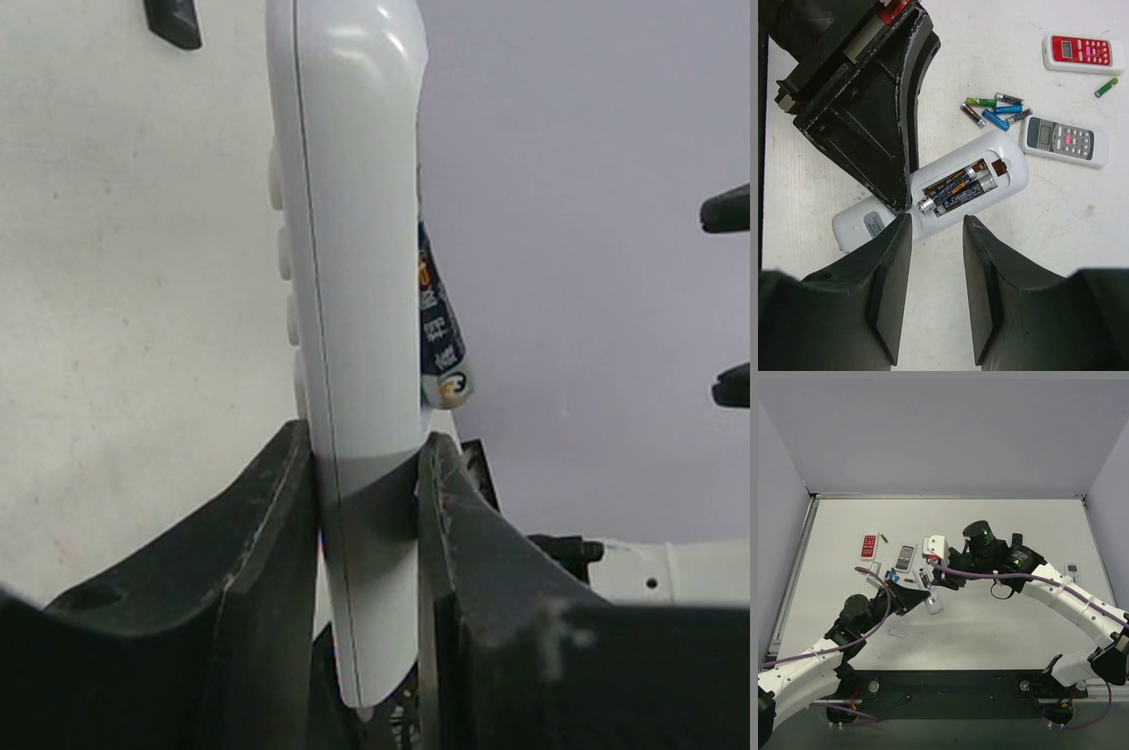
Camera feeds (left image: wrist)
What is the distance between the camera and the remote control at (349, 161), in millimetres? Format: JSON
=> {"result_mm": 99}
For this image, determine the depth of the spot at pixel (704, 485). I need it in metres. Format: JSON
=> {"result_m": 0.767}
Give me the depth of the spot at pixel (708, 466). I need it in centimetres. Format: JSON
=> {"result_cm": 76.1}
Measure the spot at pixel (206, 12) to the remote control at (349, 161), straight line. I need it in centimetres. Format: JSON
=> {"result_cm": 47.7}
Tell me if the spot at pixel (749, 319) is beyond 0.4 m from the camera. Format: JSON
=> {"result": true}
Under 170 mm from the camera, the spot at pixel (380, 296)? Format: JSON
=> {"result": true}
